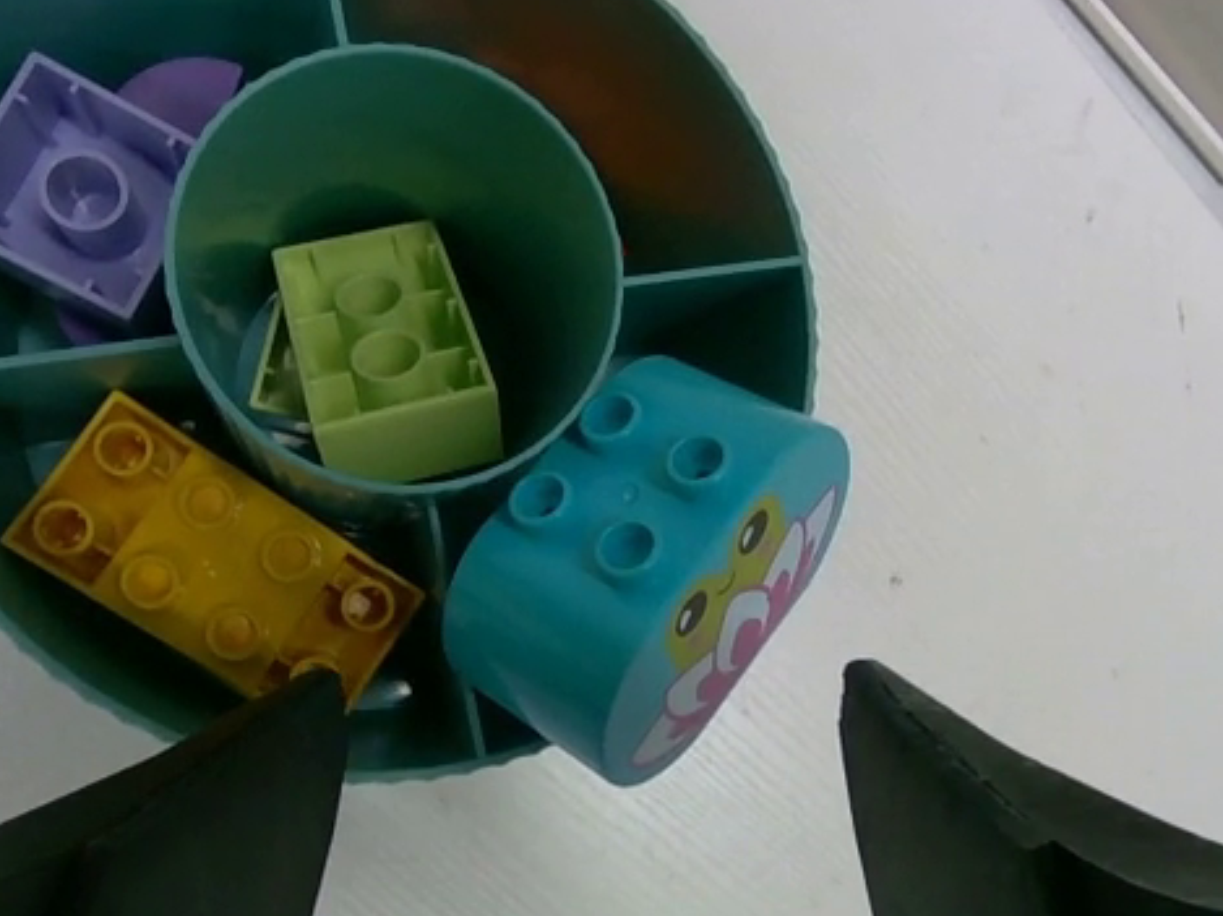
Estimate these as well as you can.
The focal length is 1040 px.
From this camera angle, which side of the yellow brick at pixel (207, 549) should you search to find the round teal brick at pixel (637, 562): right or left?

right

If you crop this photo a little at a time from the bottom edge, which of the yellow brick at pixel (207, 549) or the light green brick at pixel (384, 345) gets cut off first?

the yellow brick

Assuming the lens faces south, is the round teal brick at pixel (637, 562) west or east of the yellow brick at pixel (207, 549)?

west

Asked to hand over the right-hand one of the two as seen in the picture, which would you give, the purple brick at pixel (63, 183) or the light green brick at pixel (384, 345)?

the light green brick

